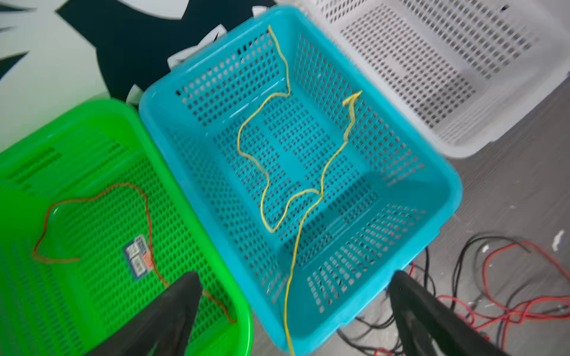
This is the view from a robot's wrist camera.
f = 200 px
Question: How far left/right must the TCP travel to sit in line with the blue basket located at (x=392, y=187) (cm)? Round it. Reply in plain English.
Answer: That's 16 cm right.

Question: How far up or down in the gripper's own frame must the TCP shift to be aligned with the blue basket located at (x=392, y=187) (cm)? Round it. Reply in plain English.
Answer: The TCP, moving up or down in the end effector's frame to center on the blue basket located at (x=392, y=187), needs to go 7 cm down.

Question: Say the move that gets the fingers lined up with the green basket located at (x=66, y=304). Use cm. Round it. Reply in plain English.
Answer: Translate 31 cm left and 19 cm down.

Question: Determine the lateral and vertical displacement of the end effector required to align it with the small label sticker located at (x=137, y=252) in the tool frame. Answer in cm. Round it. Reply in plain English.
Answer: The in-plane displacement from the gripper axis to the small label sticker located at (x=137, y=252) amounts to 23 cm left and 15 cm down.

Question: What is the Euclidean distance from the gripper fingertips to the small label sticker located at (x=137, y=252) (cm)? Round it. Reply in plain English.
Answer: It's 32 cm.

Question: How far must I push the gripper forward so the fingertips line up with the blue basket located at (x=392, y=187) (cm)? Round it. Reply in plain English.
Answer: The blue basket located at (x=392, y=187) is 20 cm ahead.

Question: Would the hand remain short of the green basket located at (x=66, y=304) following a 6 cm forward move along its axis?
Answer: yep

